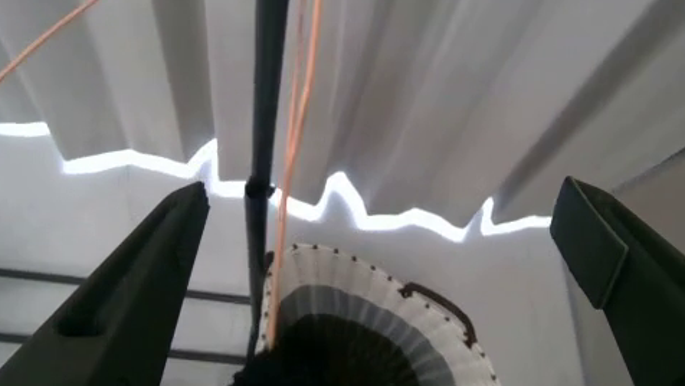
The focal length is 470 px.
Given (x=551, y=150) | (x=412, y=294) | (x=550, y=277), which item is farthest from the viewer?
(x=550, y=277)

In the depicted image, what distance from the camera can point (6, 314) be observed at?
1039 mm

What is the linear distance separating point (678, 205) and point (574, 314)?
0.42 metres

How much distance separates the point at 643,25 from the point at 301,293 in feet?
2.55

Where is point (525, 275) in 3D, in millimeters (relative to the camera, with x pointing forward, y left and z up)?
(1352, -540, -243)

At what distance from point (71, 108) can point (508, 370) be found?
128.2cm

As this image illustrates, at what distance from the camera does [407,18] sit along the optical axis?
816 mm

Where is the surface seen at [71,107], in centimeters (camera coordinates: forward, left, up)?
(109.6, 63.8, 20.1)

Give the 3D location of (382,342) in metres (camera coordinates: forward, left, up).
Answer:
(1.033, -0.089, -0.334)

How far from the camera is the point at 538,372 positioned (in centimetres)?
123.5

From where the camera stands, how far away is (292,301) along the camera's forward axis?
0.93 metres

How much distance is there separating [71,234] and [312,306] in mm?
644

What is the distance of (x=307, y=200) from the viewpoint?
1274 millimetres

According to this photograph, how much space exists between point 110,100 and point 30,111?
26.5cm

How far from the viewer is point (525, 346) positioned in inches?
49.64

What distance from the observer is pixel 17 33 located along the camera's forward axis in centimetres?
92.3

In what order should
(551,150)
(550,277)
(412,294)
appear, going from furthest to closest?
(550,277) > (551,150) > (412,294)

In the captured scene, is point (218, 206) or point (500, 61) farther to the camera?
point (218, 206)

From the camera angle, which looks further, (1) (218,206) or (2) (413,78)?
(1) (218,206)

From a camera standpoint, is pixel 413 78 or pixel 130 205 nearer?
pixel 413 78

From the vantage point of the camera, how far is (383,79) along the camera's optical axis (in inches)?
37.24

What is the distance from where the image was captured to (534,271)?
136.6 cm

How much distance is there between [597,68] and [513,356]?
77.3 centimetres
